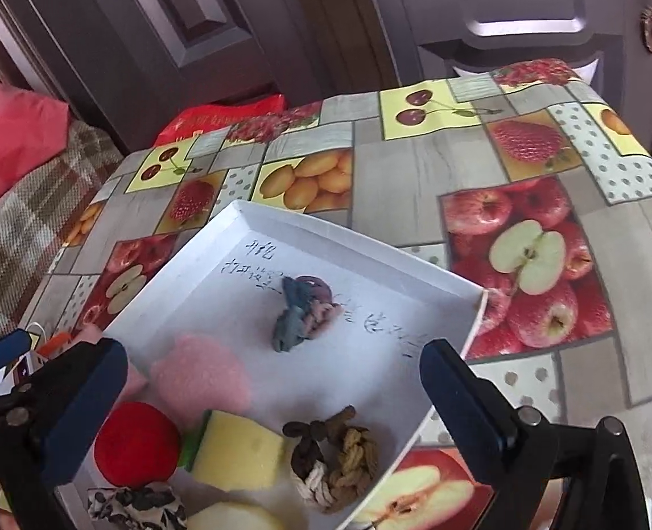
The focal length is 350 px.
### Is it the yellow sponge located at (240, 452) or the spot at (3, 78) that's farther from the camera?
The spot at (3, 78), it's more distant.

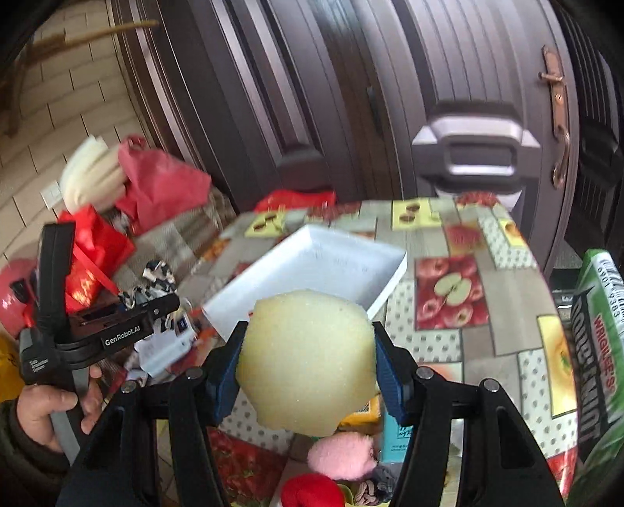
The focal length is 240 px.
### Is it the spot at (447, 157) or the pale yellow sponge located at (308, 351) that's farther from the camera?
The spot at (447, 157), it's more distant.

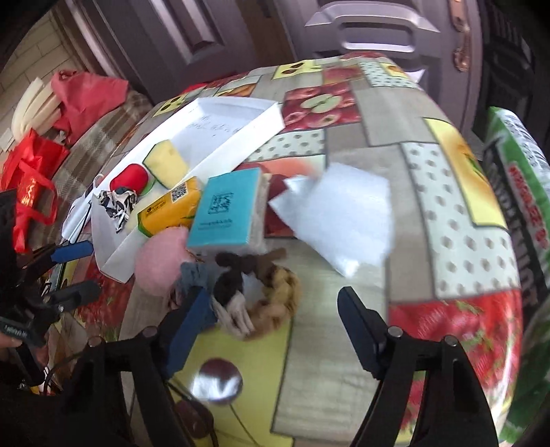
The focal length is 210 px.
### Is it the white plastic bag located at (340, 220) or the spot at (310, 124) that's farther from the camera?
The spot at (310, 124), it's more distant.

